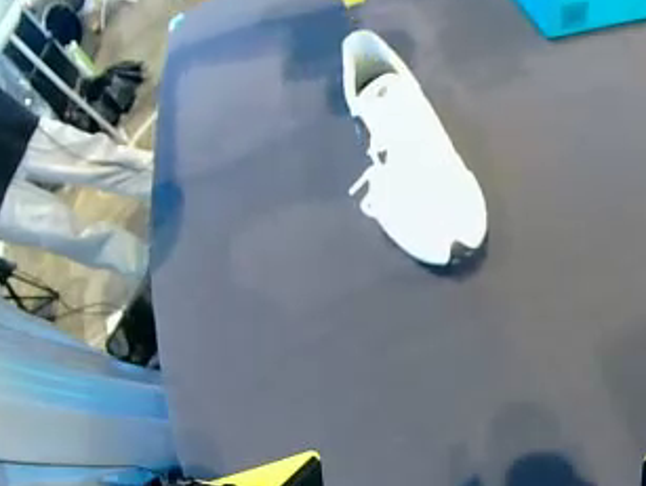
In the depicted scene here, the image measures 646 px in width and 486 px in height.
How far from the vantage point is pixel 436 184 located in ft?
1.328

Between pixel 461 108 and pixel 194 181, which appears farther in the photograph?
pixel 194 181

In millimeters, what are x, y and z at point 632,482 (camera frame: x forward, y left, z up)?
(285, -267, -221)

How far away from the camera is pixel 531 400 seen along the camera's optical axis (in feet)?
1.176

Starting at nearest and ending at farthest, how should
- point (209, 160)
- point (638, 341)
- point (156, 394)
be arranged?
point (638, 341), point (209, 160), point (156, 394)

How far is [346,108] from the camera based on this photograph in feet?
1.953

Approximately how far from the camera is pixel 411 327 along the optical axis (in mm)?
437

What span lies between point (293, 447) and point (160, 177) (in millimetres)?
484

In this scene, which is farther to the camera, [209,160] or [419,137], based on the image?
[209,160]

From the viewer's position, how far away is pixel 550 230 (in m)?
0.414

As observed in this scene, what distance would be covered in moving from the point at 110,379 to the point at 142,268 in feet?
3.113

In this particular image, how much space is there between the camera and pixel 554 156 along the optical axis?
0.444 m

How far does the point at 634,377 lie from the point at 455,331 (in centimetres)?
18.5

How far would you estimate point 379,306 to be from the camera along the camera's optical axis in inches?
18.15

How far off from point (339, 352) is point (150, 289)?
958mm

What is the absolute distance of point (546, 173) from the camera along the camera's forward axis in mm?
440

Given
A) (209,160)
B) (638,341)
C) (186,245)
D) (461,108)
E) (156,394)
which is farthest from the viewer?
(156,394)

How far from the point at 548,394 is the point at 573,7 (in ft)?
1.618

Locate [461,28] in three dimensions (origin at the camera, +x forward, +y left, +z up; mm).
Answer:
(584, -178, 325)

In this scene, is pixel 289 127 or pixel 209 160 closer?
pixel 289 127

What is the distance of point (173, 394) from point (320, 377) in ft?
0.725

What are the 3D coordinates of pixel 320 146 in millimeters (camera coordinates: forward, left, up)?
(585, 8, 127)

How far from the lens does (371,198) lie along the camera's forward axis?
0.451m
